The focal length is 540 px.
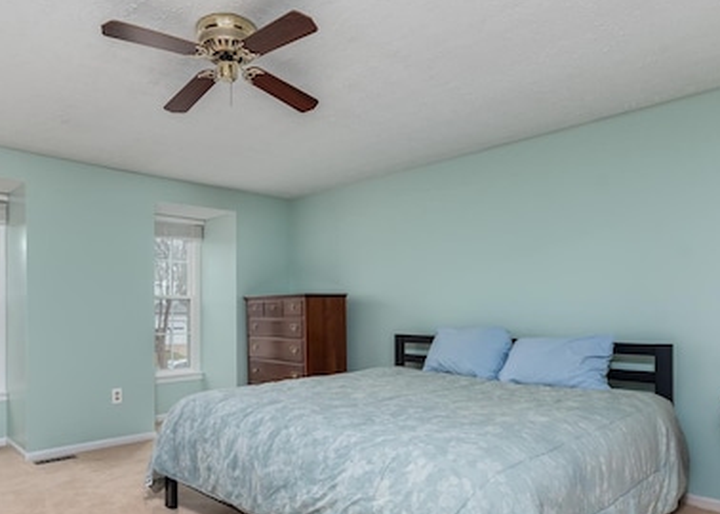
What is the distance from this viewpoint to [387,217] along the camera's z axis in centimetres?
501

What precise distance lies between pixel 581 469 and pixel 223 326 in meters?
4.18

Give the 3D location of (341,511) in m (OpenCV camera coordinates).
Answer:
(-0.07, 0.94, 1.87)

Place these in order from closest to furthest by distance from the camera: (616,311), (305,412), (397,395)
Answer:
(305,412) < (397,395) < (616,311)

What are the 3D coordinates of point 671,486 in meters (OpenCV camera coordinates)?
(1.59, 1.18, 2.70)

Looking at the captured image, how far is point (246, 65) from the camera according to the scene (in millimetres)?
2503

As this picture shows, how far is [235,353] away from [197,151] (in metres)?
2.13

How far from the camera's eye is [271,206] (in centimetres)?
586

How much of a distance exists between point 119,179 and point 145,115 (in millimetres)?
1442

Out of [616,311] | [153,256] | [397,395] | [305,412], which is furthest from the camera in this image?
[153,256]

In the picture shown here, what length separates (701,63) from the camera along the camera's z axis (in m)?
2.95

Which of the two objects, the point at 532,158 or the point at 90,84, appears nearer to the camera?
the point at 90,84

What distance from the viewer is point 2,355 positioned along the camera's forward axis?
14.6 ft

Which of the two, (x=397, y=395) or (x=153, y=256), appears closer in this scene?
(x=397, y=395)

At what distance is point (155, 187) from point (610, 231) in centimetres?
376

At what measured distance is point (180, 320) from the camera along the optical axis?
5.63 meters

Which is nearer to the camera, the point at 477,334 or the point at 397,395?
the point at 397,395

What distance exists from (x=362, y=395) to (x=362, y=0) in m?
1.89

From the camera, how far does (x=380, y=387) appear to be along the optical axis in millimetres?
3202

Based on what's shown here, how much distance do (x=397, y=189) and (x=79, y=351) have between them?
121 inches

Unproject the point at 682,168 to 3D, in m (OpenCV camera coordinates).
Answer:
(1.91, -0.50, 3.38)

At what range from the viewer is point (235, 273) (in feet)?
17.8

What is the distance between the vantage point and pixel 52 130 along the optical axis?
3676 mm
